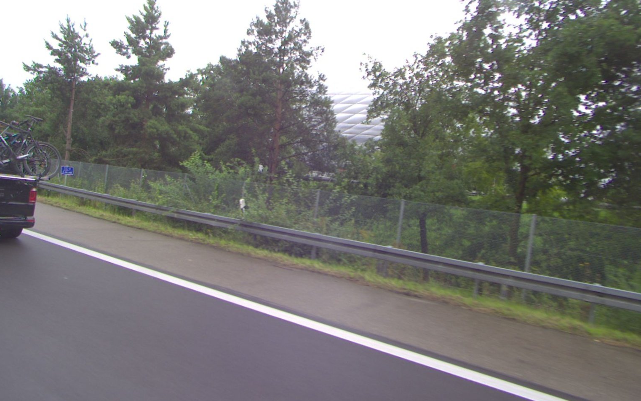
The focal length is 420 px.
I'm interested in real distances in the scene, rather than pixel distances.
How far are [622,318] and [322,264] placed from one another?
19.4 feet

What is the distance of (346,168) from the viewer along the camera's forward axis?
58.6 ft

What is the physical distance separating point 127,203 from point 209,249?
5868 millimetres

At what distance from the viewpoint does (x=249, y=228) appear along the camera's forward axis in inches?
453

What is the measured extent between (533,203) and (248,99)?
1119 cm

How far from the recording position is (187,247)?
1048cm

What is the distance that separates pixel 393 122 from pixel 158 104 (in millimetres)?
14107

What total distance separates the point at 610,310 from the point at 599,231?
5892 millimetres

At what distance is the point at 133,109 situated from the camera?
72.6 ft

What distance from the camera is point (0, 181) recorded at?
635 centimetres

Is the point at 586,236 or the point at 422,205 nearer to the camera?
the point at 586,236

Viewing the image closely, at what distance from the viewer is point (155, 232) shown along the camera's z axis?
489 inches

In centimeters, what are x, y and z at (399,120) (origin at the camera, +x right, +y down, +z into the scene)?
(367, -362, 1974)

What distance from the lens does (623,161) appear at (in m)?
11.6

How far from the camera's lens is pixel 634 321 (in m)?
7.51

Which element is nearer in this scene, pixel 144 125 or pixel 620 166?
pixel 620 166

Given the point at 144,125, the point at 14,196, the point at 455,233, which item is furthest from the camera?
the point at 144,125

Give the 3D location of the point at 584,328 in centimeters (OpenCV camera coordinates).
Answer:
(447, 209, 726)

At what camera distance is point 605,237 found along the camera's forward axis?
12.7 metres

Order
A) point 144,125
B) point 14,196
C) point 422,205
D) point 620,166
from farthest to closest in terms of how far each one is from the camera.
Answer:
1. point 144,125
2. point 422,205
3. point 620,166
4. point 14,196

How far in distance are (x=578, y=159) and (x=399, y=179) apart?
7.73 metres

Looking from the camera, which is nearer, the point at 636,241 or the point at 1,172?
the point at 1,172

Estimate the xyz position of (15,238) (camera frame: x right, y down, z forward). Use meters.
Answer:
(-5.98, 0.72, 7.92)
